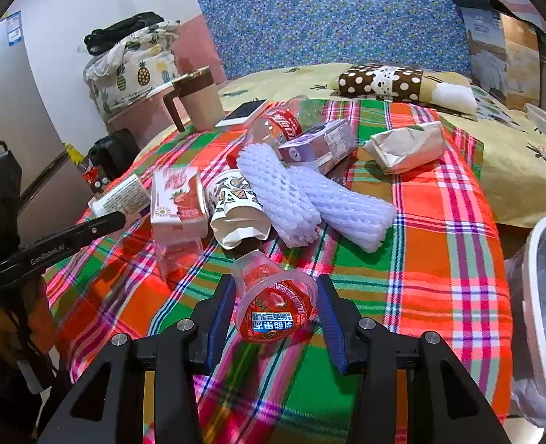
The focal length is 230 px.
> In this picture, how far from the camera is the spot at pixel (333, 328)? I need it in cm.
8.1 centimeters
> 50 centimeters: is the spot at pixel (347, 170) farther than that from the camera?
no
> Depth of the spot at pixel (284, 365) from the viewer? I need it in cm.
11.3 centimeters
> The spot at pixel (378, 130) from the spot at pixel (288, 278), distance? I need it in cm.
27.7 centimeters
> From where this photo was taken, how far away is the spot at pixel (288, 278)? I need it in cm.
10.7 centimeters
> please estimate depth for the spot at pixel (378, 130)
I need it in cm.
28.3 centimeters
